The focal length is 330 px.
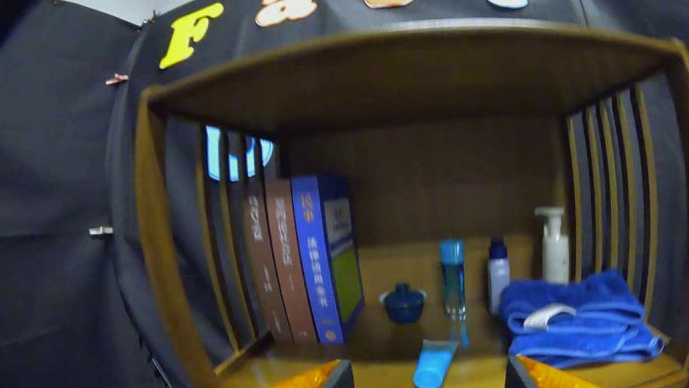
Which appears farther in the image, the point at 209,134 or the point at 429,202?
the point at 429,202

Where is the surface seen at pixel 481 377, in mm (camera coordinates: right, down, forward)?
(134, 221, 270)

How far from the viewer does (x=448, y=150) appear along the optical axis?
552 mm

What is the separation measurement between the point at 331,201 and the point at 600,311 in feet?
1.28

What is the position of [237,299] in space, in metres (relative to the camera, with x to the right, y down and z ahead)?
(-0.161, 0.163, 0.433)

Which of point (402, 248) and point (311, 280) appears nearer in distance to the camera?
point (311, 280)

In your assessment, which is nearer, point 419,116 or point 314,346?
point 314,346

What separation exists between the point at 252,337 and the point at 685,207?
106.7 centimetres

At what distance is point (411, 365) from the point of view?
33.0cm

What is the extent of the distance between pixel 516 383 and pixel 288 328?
15.97 inches

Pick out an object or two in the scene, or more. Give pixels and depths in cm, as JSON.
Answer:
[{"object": "blue tube", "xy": [434, 365], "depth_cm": 28.9}]

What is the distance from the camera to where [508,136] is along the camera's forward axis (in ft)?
1.71

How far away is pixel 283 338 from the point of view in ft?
1.47

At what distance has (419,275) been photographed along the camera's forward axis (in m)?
0.56

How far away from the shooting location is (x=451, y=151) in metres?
0.55

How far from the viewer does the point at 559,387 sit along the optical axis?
3.12 inches

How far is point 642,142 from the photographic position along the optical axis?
0.26 m

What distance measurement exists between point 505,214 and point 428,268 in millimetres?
178
